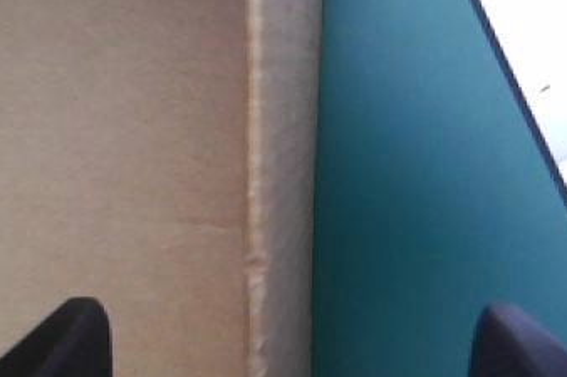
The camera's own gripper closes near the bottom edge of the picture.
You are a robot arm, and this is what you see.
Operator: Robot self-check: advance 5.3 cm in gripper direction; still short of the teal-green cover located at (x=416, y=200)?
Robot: Yes
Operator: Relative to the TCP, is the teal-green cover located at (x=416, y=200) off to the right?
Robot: Yes
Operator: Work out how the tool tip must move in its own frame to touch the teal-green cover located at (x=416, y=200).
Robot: Right by 3.6 cm, down by 2.3 cm and forward by 10.6 cm
